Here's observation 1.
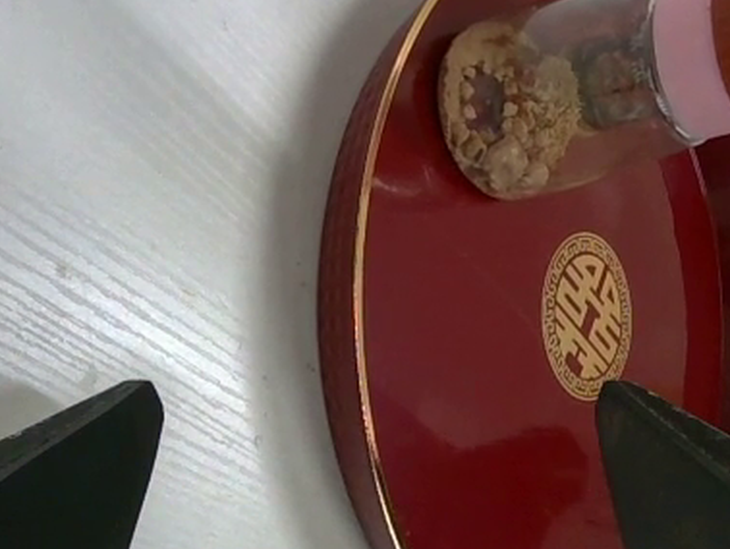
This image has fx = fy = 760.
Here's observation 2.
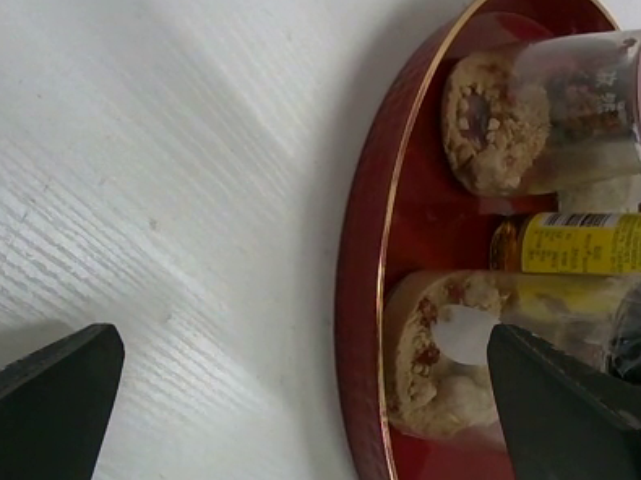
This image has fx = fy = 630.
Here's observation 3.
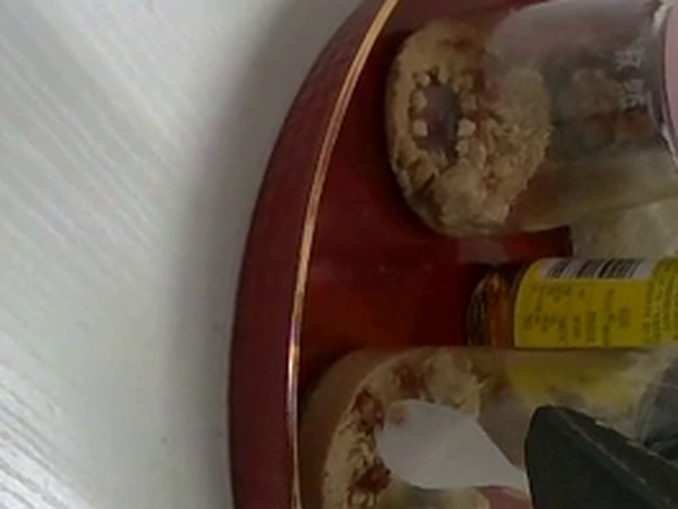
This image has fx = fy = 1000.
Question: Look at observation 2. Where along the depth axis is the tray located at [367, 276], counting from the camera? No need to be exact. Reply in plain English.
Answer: The tray located at [367, 276] sits 20 cm from the camera.

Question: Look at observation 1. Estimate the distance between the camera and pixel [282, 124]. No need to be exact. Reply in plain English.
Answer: Measured from the camera, pixel [282, 124] is 22 cm away.

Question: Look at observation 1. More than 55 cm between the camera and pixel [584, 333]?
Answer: No

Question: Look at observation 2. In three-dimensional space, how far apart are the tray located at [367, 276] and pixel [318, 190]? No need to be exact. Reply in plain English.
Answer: Between the tray located at [367, 276] and pixel [318, 190], the distance is 4 cm.

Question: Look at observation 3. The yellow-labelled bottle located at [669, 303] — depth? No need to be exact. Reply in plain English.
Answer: Along the camera's viewing axis, the yellow-labelled bottle located at [669, 303] is 26 cm out.

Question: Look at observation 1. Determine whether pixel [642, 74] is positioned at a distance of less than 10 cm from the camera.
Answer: No

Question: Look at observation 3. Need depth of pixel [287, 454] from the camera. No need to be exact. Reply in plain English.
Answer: Judging by eye, pixel [287, 454] is 21 cm from the camera.

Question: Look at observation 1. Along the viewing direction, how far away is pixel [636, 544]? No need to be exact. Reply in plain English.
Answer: The distance from the camera to pixel [636, 544] is 12 cm.

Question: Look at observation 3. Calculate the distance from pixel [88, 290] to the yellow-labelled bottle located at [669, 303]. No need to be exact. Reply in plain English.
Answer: The 3D distance between pixel [88, 290] and the yellow-labelled bottle located at [669, 303] comes to 15 cm.

